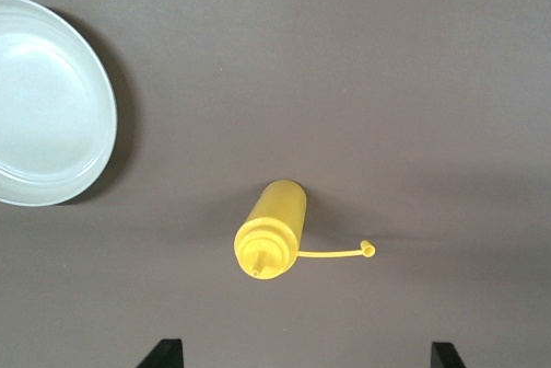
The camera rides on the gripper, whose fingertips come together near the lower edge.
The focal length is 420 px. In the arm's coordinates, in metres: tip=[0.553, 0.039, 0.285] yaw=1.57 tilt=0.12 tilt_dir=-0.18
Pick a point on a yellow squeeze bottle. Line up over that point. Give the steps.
Yellow squeeze bottle: at (273, 229)
Spot straight below the gripper: (331, 189)
Gap right in the picture ~ -0.038 m
Gap up in the picture ~ 0.002 m
Picture right, in the arm's axes = (cos(yaw), sin(yaw)) = (cos(1.57), sin(1.57)) = (0.001, 1.000)
Picture up, in the arm's axes = (-sin(yaw), cos(yaw)) = (-1.000, 0.001)
Move = gap right * picture right + gap up * picture up = -0.038 * (0.001, 1.000) + 0.002 * (-1.000, 0.001) = (-0.002, -0.038) m
Target = tip + move = (0.553, 0.039) + (-0.002, -0.038) = (0.551, 0.001) m
Length of the move = sqrt((-0.002)**2 + (-0.038)**2) = 0.038 m
Already lined up (within 0.02 m)? 0.038 >= 0.02, so no
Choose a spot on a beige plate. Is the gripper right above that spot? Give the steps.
Beige plate: at (35, 96)
Spot straight below the gripper: (331, 189)
Gap right in the picture ~ -0.293 m
Gap up in the picture ~ 0.098 m
Picture right, in the arm's axes = (cos(yaw), sin(yaw)) = (cos(1.57), sin(1.57)) = (0.001, 1.000)
Picture up, in the arm's axes = (-sin(yaw), cos(yaw)) = (-1.000, 0.001)
Move = gap right * picture right + gap up * picture up = -0.293 * (0.001, 1.000) + 0.098 * (-1.000, 0.001) = (-0.098, -0.293) m
Target = tip + move = (0.553, 0.039) + (-0.098, -0.293) = (0.455, -0.254) m
Length of the move = sqrt((-0.098)**2 + (-0.293)**2) = 0.309 m
Lined up (within 0.02 m)? 0.309 >= 0.02, so no
